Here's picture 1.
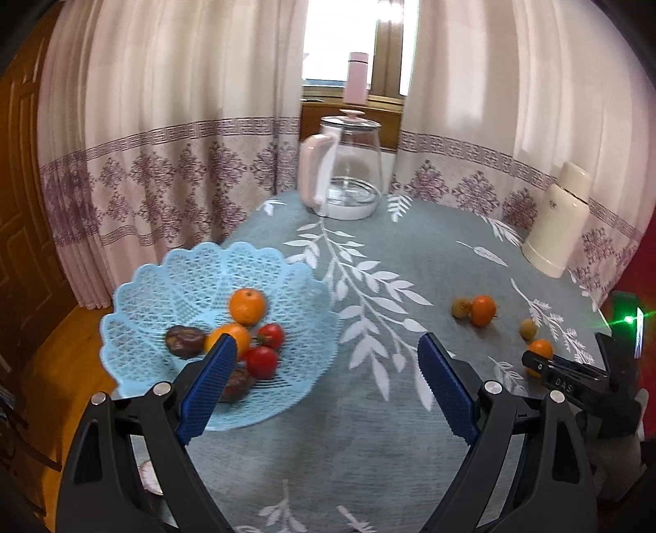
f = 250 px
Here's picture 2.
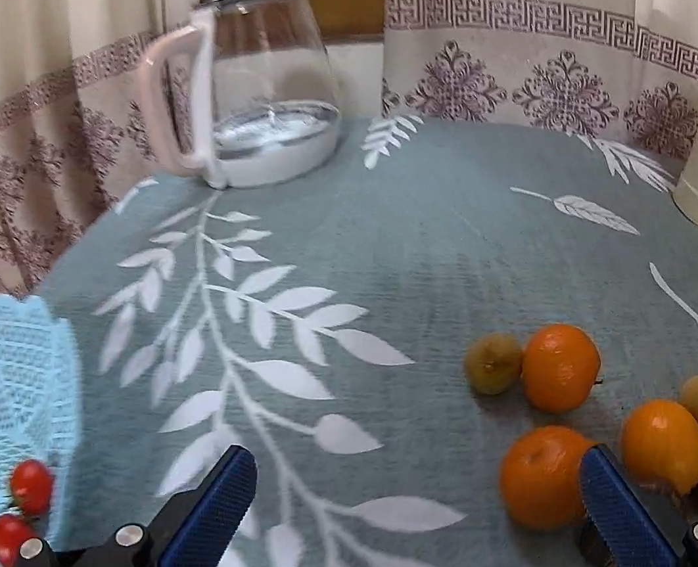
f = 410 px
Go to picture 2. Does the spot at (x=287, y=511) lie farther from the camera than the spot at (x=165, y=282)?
Nope.
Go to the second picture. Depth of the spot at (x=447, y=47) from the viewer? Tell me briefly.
Depth: 0.445 m.
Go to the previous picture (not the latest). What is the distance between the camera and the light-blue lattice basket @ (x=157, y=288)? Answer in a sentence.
I'd say 0.228 m.
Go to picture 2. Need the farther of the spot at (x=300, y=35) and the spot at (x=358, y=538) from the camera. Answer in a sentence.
The more distant is the spot at (x=300, y=35).
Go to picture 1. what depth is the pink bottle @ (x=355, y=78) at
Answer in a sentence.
It's 0.526 m away.
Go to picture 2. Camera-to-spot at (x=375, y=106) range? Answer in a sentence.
It's roughly 0.531 m from the lens.
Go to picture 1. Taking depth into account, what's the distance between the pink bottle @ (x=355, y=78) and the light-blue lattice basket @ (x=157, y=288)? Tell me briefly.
Estimated: 0.657 m.
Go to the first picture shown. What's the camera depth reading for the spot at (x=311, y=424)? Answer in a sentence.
It's 0.177 m away.
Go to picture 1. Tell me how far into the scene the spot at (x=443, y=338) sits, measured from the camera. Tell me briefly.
About 0.262 m.
